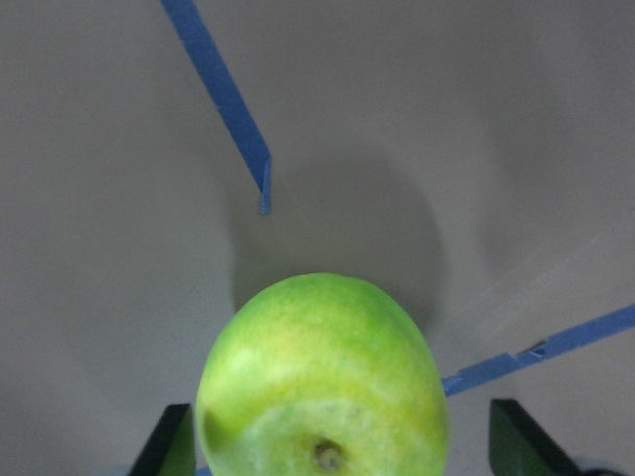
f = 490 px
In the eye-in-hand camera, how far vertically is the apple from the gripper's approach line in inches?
0.7 in up
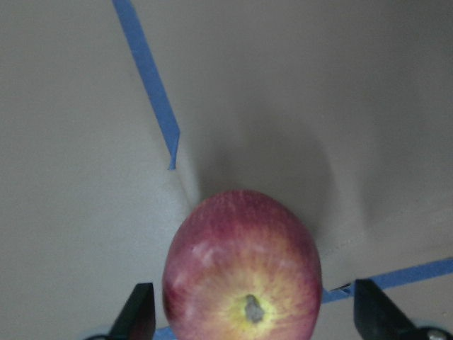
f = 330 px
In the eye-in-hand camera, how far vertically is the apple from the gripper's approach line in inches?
0.7 in up
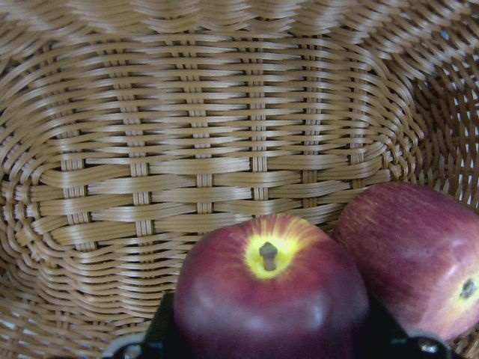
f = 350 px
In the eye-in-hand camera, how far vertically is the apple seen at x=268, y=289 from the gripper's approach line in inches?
0.9 in up
